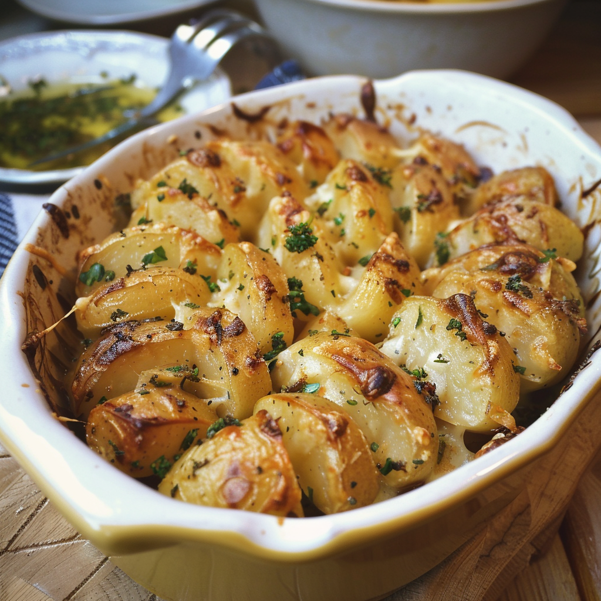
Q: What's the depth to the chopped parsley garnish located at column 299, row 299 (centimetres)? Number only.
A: 32.9
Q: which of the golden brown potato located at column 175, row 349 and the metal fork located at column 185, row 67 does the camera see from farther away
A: metal fork
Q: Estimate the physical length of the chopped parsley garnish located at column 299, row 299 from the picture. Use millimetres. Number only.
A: 18
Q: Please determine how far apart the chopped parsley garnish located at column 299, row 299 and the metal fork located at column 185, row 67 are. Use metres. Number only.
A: 0.296
